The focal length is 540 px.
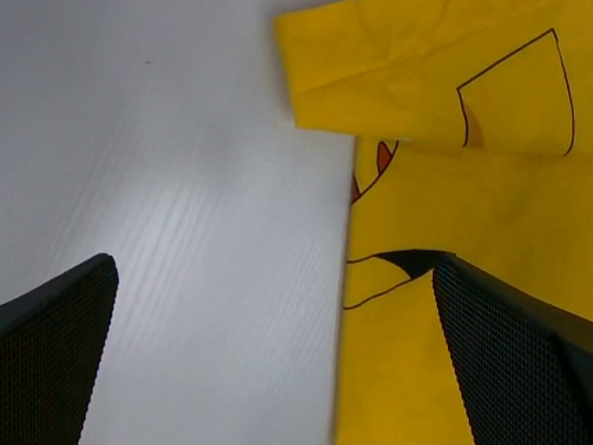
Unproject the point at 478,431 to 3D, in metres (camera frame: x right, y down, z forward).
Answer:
(0.040, 0.046, 0.122)

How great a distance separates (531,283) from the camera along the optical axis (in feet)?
1.349

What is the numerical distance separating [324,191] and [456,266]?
0.218 meters

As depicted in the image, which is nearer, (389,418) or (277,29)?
(277,29)

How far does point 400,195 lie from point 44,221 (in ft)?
0.726

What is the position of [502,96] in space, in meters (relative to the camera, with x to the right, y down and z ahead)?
(0.133, -0.082, 0.350)

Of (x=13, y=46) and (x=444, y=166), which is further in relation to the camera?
(x=444, y=166)

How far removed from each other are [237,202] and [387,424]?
0.669ft

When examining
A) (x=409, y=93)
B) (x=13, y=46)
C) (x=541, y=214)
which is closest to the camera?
(x=13, y=46)

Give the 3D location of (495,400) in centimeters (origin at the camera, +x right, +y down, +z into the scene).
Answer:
(4.1, 3.6, 11.2)

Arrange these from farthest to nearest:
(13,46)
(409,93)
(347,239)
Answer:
(347,239)
(409,93)
(13,46)

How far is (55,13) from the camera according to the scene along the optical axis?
0.932 feet

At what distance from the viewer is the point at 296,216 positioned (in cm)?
35.1

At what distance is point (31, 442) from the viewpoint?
100mm

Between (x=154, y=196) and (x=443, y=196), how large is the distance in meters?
0.191

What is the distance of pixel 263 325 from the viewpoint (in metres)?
0.363

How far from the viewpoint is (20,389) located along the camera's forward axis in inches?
3.74

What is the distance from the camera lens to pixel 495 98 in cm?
34.9

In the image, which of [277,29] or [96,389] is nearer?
[277,29]

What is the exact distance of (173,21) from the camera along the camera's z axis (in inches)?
11.88

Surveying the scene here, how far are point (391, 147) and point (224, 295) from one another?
14.4cm

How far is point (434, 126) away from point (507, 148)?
62 mm

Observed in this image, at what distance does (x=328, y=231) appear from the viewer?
36.0cm
